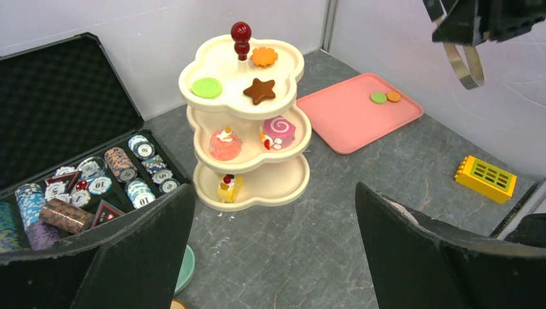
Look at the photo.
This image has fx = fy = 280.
the green disc depth value - 16.3 in
the pink swirl roll sideways correction - right by 0.2 in
the pink cake left or right of hand - left
fingertip closer (the brown star biscuit at 260,91 or the orange flower biscuit at 264,56) - the brown star biscuit
closer to fingertips, the glossy red knob vs the yellow slice - the glossy red knob
